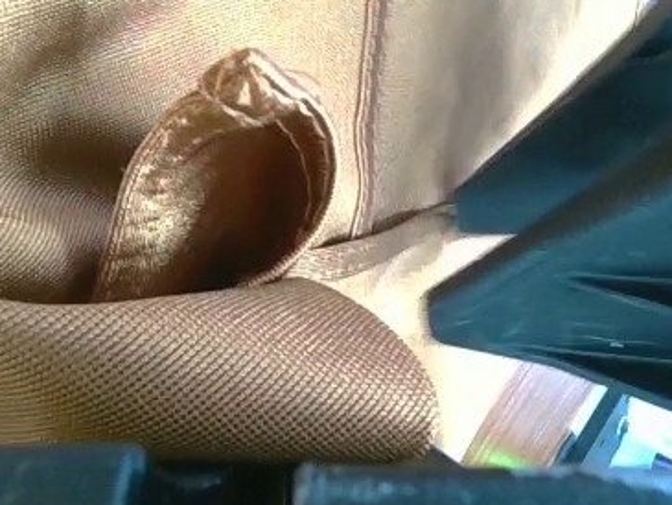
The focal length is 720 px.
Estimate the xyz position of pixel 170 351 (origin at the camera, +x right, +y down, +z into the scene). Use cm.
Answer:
(-1.6, 0.9, 6.9)

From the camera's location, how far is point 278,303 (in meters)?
0.078

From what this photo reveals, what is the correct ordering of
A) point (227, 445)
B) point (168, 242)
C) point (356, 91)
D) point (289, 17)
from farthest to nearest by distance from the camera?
point (356, 91) > point (289, 17) > point (168, 242) > point (227, 445)

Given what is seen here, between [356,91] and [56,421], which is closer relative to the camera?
[56,421]

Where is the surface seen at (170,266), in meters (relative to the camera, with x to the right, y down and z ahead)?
(-0.022, 0.002, 0.094)

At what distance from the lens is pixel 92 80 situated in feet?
0.318

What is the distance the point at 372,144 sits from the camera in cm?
16.3

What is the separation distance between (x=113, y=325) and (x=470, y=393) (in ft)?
0.697

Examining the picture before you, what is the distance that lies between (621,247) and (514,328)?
32 mm

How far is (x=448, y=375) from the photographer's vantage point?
0.240 metres

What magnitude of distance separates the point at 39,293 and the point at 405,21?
0.103m

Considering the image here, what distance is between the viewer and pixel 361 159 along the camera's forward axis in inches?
6.27

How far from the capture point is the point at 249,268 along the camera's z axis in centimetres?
10.1

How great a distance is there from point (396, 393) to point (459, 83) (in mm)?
132

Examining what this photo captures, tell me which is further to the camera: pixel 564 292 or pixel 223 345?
pixel 564 292

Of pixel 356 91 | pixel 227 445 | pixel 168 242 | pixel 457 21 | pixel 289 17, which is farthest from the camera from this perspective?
pixel 457 21

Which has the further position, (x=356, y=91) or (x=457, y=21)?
(x=457, y=21)

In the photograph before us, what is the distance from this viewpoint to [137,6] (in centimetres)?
9.8

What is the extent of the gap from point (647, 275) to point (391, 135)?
0.066 metres

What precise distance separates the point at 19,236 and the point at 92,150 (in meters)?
0.018

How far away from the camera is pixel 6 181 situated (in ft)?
0.290

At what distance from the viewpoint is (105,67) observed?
98 millimetres

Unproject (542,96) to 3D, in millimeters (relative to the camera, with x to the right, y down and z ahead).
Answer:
(70, -53, 239)
